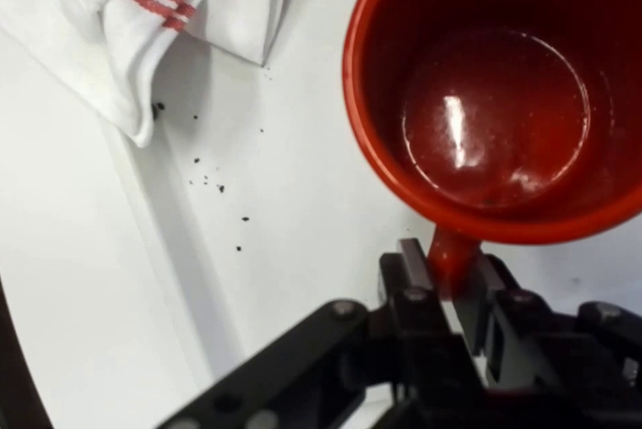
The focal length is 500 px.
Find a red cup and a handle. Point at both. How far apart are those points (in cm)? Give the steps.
Red cup: at (538, 82), depth ≈ 16.3 cm
Handle: at (454, 251), depth ≈ 15.3 cm
Offset in the image plane ≈ 6.2 cm
Depth offset = 16.3 - 15.3 = 1.0 cm
Total distance = √(offset in the image plane² + depth offset²) = √(6.2² + 1.0²) = 6.3 cm
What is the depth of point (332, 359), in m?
0.105
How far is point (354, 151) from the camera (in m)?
0.275
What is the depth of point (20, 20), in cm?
27.4
